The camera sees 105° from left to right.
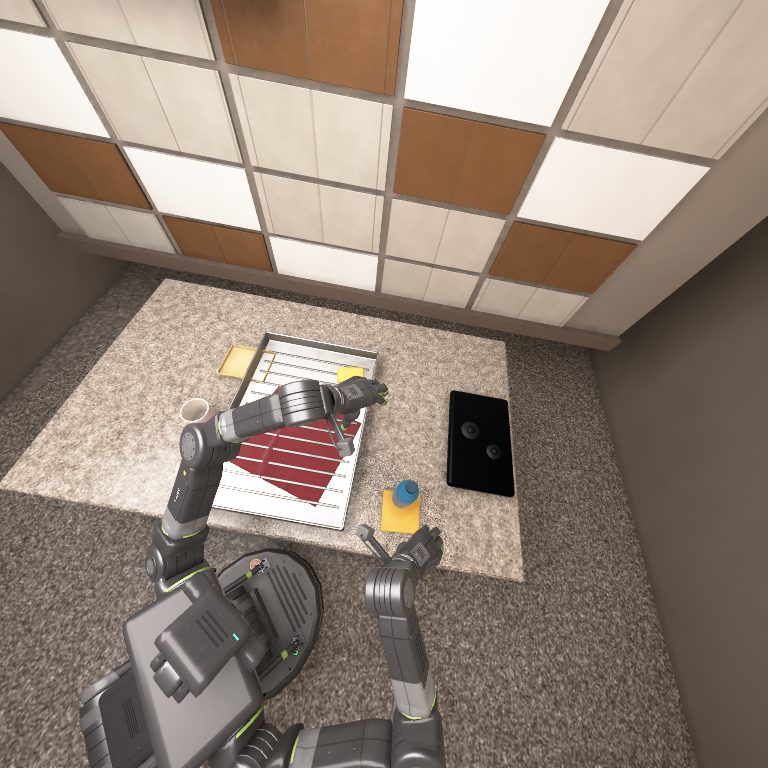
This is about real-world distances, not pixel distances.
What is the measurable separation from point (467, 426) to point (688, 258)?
42.33 inches

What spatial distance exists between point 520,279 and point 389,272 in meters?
0.592

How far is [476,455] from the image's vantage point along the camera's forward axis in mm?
1088

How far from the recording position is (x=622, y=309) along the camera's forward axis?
4.497 feet

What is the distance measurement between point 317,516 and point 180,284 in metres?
1.274

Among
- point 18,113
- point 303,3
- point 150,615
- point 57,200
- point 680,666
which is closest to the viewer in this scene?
point 150,615

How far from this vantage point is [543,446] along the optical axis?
6.661ft

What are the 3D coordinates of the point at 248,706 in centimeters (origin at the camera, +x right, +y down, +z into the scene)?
(-26.0, 61.8, 55.9)

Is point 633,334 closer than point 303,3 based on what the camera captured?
No

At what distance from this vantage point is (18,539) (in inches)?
57.95

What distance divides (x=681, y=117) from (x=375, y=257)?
3.328 ft

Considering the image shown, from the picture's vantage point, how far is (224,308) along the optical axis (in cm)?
136.0

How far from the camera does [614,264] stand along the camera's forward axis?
118.0 centimetres

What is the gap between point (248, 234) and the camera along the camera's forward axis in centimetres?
131.9

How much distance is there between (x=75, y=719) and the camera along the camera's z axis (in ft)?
3.923

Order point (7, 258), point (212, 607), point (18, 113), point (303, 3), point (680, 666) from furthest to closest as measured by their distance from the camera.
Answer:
point (7, 258)
point (680, 666)
point (18, 113)
point (303, 3)
point (212, 607)

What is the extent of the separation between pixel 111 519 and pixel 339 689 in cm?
143.5

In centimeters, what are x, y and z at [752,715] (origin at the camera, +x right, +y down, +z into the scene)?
(148.8, 133.8, 117.7)

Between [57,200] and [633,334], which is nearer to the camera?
[57,200]

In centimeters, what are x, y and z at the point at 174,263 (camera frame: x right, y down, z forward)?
(-107.6, -61.9, 149.7)

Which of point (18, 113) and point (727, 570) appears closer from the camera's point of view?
point (18, 113)

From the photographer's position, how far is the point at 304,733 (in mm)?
570

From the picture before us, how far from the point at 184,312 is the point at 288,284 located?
0.488 metres
